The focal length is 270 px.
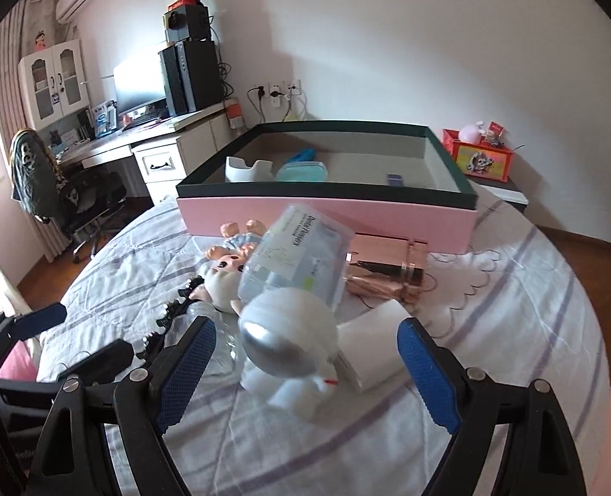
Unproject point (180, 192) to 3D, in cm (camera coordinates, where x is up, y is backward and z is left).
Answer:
(5.5, -24.0, 12.5)

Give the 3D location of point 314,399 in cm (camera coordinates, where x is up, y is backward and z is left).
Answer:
(-7.5, -11.7, -0.4)

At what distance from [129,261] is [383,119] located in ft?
4.167

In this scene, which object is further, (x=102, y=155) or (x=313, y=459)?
(x=102, y=155)

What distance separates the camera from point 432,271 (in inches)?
7.73

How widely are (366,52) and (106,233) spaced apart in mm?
1990

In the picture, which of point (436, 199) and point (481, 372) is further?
point (436, 199)

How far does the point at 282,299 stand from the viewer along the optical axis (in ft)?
0.366

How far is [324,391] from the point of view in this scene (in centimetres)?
11.9

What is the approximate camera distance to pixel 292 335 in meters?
0.101

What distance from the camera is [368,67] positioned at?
1019 mm

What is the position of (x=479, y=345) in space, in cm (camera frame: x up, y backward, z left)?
(-6.4, -13.8, -11.4)

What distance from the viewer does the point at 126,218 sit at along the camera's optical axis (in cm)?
170.6

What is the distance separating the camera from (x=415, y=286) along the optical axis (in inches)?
6.19

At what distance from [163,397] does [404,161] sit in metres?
0.401

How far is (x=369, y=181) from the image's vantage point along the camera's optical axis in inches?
12.56

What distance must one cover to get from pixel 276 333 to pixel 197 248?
7.02 inches

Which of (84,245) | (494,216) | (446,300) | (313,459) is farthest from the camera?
(84,245)

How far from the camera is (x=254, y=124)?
4.339 feet

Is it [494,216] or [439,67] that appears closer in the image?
[494,216]

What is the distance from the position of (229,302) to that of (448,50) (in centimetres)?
138.2

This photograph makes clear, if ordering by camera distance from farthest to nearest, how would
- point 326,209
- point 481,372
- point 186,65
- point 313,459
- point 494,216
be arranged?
point 186,65 → point 494,216 → point 326,209 → point 313,459 → point 481,372

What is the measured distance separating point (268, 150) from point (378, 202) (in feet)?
0.932
